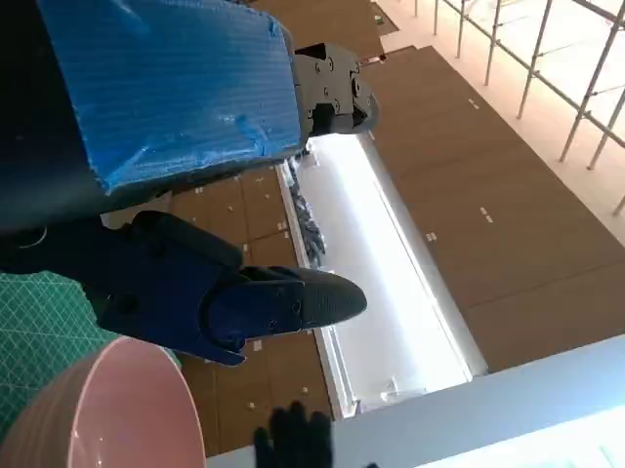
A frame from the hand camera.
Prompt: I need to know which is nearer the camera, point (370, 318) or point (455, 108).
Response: point (370, 318)

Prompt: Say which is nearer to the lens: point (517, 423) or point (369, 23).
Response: point (517, 423)

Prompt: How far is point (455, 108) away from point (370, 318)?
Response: approx. 1.73m

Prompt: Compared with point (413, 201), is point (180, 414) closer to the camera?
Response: yep

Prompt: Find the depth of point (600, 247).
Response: approx. 1.94m

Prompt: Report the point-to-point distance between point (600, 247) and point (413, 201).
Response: approx. 1.00m

